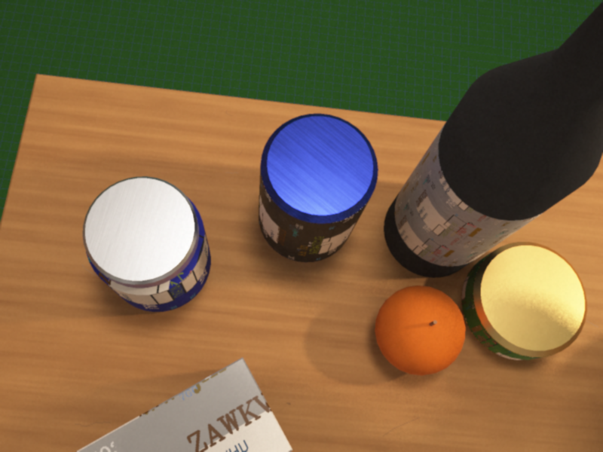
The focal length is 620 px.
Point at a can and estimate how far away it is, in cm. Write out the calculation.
Pixel: (524, 301)
Edge pixels: (474, 336), (574, 270)
Size in pixels = √((574 − 474)² + (336 − 270)²) = 120 px
True size ≈ 8.8 cm
Distance from the camera = focal length × true size ÷ size in pixels = 620 × 8.8 ÷ 120 = 45.5 cm
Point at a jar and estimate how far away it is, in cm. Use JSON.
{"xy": [148, 243], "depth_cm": 37.8}
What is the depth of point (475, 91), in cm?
31.2
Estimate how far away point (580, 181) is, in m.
0.306
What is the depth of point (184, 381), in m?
0.447
